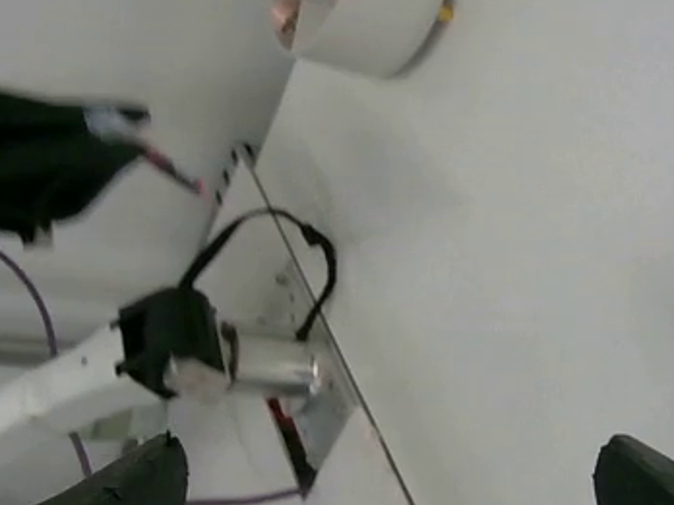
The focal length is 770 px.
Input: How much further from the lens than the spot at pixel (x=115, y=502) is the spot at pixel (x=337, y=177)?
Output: 24.0 inches.
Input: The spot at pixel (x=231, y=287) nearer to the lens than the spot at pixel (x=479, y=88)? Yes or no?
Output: No
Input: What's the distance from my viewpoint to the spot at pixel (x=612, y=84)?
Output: Roughly 17.4 inches.
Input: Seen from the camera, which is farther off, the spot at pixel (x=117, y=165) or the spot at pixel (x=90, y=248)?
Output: It would be the spot at pixel (x=90, y=248).
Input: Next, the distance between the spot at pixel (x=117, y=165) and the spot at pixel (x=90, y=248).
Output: Looks like 24.7 inches.
